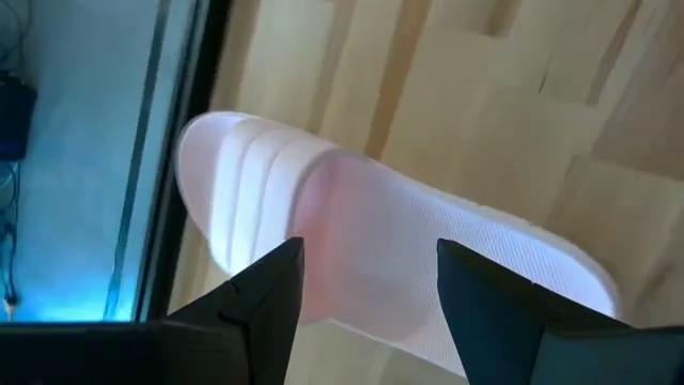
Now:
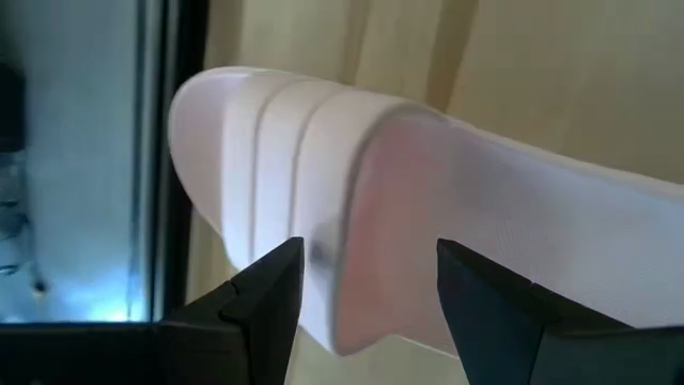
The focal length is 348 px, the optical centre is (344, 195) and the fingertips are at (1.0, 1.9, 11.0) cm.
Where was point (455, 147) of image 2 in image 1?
[371, 180]
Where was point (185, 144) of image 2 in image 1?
[187, 169]
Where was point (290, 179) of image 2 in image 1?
[258, 200]
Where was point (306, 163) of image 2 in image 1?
[268, 188]
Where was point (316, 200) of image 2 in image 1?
[272, 217]
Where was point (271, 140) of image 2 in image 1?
[250, 170]
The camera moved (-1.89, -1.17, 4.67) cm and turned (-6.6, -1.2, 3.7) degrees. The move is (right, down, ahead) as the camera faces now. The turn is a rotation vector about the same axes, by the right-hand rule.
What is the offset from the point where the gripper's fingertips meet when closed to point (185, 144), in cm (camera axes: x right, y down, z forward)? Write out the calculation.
In image 1: (187, 169)
Lens distortion: small
Corrected for the turn = (187, 169) rotated by (6.6, 1.2, -3.7) degrees = (191, 139)
Shift in x = 191 - 185 = 6 px, too small to triangulate
Depth by eye: about 19.3 cm
Right of the camera = (x - centre x) * depth / focal length = (185 - 344) * 19.3 / 348 = -8.8 cm
Down from the camera = (y - centre y) * depth / focal length = (144 - 195) * 19.3 / 348 = -2.8 cm
Offset = (right, down, depth) - fingertips = (-8.8, -2.8, 19.3) - (1.0, 1.9, 11.0) = (-9.8, -4.7, 8.3) cm
Between the fingers? no
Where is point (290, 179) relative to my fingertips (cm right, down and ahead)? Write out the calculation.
In image 1: (258, 200)
Lens distortion: small
Corrected for the turn = (258, 200) rotated by (6.6, 1.2, -3.7) degrees = (265, 165)
Shift in x = 265 - 290 = -25 px
Pixels from centre = 265 - 344 = -79 px
Depth = (focal length * move right - pixels from centre * move ahead) / shift = (348 * (-1.89) - (-79) * 4.67) / (-25) = (-657.72 - (-368.93)) / (-25) = -288.79 / (-25) = 11.6 cm
Right of the camera = (x - centre x) * depth / focal length = (290 - 344) * 11.6 / 348 = -1.8 cm
Down from the camera = (y - centre y) * depth / focal length = (179 - 195) * 11.6 / 348 = -0.5 cm
Offset = (right, down, depth) - fingertips = (-1.8, -0.5, 11.6) - (1.0, 1.9, 11.0) = (-2.8, -2.4, 0.6) cm
Between the fingers? no
